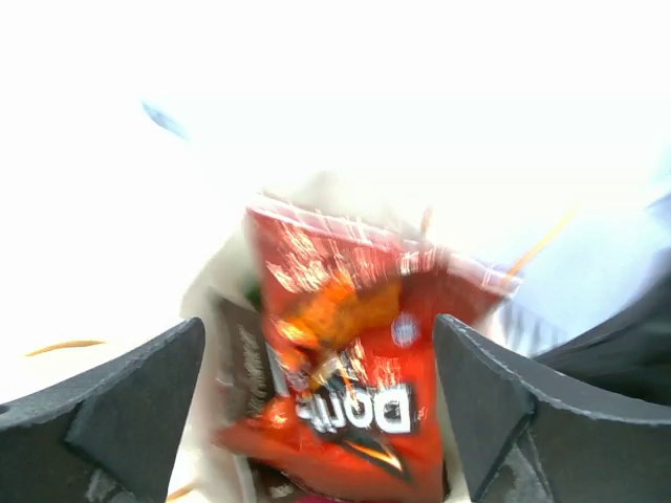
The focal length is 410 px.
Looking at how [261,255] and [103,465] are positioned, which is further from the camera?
[261,255]

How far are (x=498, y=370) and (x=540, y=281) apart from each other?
1.762 ft

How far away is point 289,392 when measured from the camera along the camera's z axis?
262 millimetres

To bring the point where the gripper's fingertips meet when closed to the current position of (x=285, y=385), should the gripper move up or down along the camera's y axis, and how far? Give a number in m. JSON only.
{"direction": "down", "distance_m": 0.059}

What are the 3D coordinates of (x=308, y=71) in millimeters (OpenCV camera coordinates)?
(-45, -246, 546)

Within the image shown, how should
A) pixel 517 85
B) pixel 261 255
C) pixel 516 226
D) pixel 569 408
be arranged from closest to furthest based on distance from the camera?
pixel 569 408, pixel 261 255, pixel 517 85, pixel 516 226

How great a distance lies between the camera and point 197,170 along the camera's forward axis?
683 millimetres

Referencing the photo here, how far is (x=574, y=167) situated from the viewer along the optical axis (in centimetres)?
45.1

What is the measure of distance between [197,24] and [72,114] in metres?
0.237

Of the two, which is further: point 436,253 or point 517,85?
point 517,85

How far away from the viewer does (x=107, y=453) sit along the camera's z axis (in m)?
0.084

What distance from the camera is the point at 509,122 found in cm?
45.6

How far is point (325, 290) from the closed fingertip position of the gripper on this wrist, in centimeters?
8.3

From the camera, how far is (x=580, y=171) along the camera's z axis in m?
0.450

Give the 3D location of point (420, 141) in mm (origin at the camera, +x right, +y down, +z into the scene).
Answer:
(102, -146, 529)

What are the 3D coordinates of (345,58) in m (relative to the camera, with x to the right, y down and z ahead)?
(0.004, -0.245, 0.505)

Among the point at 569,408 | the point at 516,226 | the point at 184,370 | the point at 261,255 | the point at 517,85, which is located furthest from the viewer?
the point at 516,226

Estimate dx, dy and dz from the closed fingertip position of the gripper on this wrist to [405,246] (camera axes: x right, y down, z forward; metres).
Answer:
(0.046, -0.029, 0.097)

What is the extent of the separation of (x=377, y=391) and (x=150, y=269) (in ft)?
1.352

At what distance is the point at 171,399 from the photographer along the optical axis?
0.382ft

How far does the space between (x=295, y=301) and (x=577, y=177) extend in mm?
384

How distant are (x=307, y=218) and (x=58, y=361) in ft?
1.385

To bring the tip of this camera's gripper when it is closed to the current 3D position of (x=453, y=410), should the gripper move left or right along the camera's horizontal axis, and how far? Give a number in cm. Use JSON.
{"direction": "right", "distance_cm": 4.3}

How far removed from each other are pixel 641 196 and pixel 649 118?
0.282ft

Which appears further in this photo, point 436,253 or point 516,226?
point 516,226

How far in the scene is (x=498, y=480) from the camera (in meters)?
0.093

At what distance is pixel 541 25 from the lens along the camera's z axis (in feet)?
1.248
